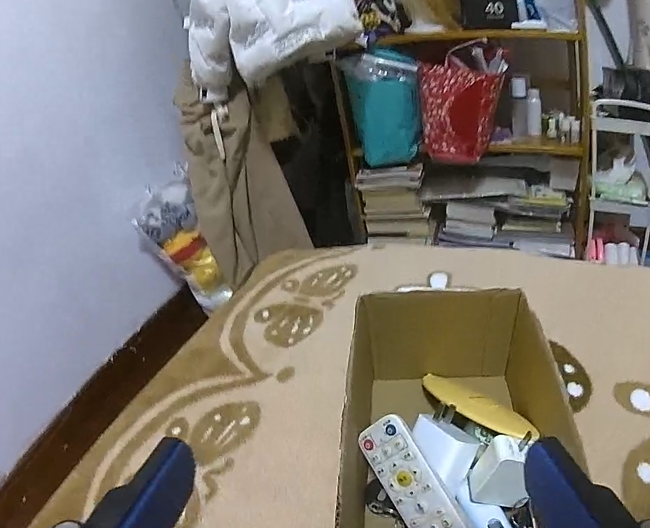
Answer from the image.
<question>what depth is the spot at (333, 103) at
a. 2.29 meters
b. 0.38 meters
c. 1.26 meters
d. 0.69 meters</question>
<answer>c. 1.26 meters</answer>
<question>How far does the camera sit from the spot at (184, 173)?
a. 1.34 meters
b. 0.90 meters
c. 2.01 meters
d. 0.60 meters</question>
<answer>a. 1.34 meters</answer>
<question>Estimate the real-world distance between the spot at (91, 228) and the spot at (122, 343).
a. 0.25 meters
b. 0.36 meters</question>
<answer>b. 0.36 meters</answer>
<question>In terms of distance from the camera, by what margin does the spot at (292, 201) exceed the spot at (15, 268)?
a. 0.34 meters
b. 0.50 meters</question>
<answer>a. 0.34 meters</answer>
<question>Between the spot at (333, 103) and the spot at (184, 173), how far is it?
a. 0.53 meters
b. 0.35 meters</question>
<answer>a. 0.53 meters</answer>
